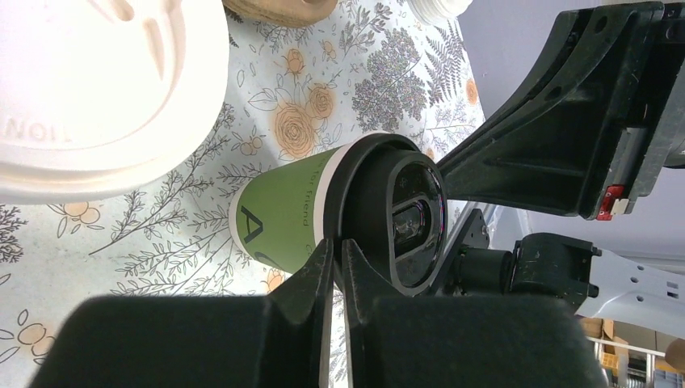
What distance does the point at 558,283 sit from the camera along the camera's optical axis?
358mm

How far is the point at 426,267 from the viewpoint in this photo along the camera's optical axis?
179 mm

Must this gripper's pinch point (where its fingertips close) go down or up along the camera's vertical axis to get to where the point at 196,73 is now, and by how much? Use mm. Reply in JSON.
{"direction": "up", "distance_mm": 54}

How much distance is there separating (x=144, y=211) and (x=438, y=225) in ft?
0.54

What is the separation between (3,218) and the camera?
0.15 metres

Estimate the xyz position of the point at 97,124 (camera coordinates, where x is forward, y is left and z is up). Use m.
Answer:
(0.082, 0.059, 0.018)

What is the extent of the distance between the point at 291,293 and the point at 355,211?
0.231ft

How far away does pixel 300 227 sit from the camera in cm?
16.8

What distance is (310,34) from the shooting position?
293mm

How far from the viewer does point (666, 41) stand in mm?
148

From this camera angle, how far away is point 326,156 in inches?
6.99

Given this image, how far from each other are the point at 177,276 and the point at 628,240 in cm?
76.8

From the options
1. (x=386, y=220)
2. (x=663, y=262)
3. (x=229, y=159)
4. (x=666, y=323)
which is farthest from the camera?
(x=663, y=262)

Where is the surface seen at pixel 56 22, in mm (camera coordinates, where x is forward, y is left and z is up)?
(79, 66, 40)

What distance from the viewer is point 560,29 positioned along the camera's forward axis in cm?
18.3

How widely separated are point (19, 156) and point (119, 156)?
0.060ft

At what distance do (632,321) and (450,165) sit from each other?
0.30 m

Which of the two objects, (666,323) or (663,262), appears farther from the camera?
(663,262)

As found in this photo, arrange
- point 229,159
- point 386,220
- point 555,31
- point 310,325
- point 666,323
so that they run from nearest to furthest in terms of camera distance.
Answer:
point 310,325 → point 386,220 → point 555,31 → point 229,159 → point 666,323

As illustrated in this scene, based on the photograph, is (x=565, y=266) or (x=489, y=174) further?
(x=565, y=266)

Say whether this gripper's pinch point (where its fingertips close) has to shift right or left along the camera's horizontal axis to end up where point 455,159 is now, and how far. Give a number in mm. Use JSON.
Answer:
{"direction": "right", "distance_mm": 65}

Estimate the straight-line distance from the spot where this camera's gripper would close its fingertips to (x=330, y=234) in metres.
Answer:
0.005

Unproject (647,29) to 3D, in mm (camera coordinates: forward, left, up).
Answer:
(149, -131, 73)

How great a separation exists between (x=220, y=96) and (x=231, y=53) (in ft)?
0.49

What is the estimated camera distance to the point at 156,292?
0.20 meters

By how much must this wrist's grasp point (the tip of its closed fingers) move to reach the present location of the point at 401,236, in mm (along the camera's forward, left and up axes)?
(19, -30, 0)

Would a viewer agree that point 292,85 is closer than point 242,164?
No
